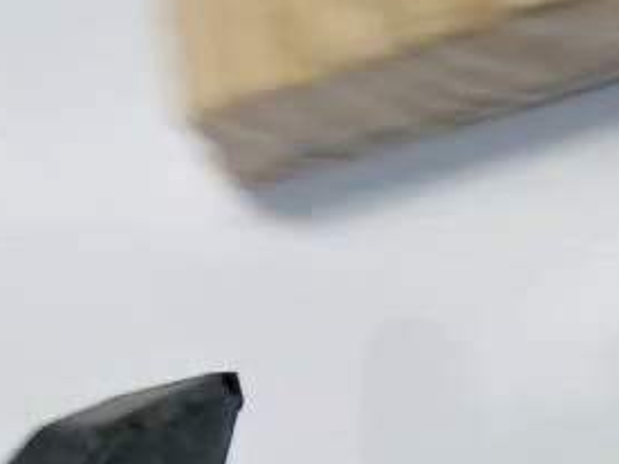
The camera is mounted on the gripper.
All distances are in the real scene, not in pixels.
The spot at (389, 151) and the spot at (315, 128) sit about 0.017 metres from each other.
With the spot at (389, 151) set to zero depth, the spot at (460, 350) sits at -0.026 metres.
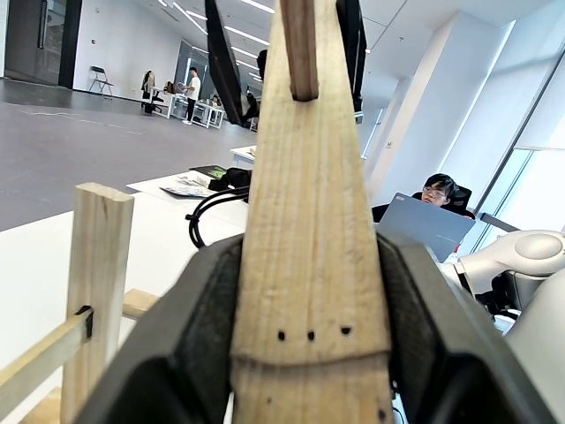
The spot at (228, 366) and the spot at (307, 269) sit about 0.032 metres from each other.
